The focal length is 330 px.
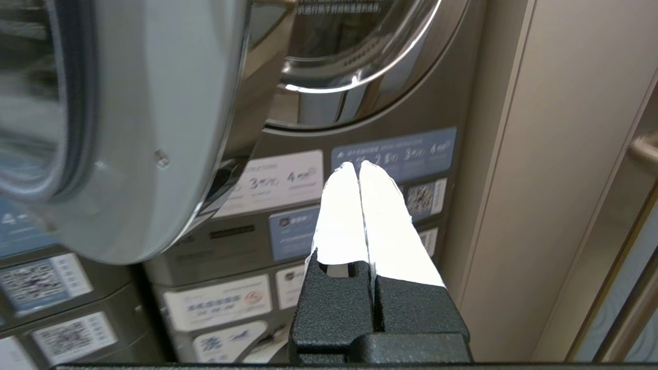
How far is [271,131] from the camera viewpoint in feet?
1.781

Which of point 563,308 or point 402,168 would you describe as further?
point 563,308

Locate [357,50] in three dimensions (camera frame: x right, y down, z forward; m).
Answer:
(0.045, -0.234, 0.571)

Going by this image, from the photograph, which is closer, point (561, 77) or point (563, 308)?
point (561, 77)

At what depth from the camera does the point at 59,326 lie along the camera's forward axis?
572mm

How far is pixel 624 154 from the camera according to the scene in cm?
81.0

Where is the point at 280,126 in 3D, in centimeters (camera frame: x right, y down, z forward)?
(-8.1, -9.9, 54.5)

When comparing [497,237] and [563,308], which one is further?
[563,308]

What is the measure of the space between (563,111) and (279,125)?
22.95 inches

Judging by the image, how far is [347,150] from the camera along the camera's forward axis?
61.8 centimetres

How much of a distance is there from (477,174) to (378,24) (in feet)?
1.309

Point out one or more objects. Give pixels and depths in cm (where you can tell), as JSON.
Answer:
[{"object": "beige wall panel", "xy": [555, 179], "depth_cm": 79.4}, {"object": "open dryer door", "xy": [129, 128]}]

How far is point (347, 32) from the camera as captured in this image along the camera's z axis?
0.555 meters

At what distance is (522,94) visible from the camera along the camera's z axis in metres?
0.633

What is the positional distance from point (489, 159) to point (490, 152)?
15mm

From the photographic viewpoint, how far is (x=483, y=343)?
1.123 meters

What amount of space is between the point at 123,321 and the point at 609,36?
1.068m

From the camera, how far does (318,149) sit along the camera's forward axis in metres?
0.594
